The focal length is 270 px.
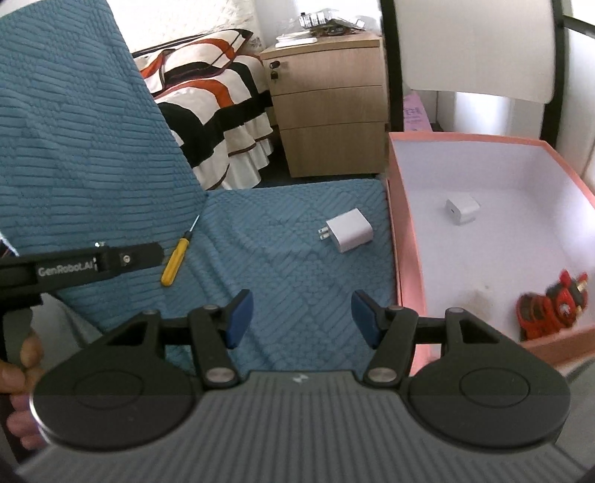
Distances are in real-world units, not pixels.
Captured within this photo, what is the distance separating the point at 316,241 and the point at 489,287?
0.865ft

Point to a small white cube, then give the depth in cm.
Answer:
[462,210], 37.2 cm

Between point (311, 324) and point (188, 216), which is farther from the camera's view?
point (188, 216)

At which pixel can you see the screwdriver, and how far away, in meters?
[175,262], 0.439 meters

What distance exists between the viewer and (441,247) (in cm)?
36.3

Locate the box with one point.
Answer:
(404, 260)

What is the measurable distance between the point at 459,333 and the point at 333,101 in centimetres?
98.6

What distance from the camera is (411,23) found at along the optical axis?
0.955 feet

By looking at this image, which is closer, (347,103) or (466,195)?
(466,195)

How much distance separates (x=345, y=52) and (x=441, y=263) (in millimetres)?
769

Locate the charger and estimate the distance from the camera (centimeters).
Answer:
[348,230], 38.4 centimeters

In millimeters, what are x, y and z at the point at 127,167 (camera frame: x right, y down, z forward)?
(-288, -105, 381)

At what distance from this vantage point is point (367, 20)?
98.5cm

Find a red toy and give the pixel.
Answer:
[550,305]

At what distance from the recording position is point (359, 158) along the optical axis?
1.08 metres

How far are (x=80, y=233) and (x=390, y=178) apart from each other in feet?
1.56

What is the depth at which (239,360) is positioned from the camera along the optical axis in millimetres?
311

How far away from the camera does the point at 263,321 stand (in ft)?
1.12

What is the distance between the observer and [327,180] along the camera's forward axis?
1.19 metres

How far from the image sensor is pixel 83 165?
298 millimetres

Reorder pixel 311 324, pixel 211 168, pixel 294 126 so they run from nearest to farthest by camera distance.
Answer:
pixel 311 324 → pixel 211 168 → pixel 294 126

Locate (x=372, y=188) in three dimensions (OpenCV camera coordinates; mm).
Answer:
(126, -75, 478)
